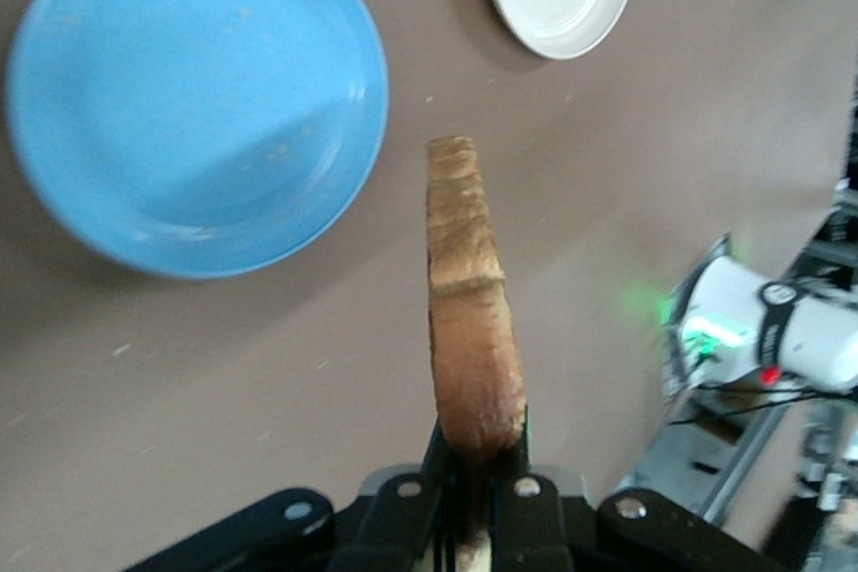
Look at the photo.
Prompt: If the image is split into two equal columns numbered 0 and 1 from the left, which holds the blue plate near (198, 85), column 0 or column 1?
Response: column 0

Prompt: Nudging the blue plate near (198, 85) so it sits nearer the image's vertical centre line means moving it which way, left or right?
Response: right

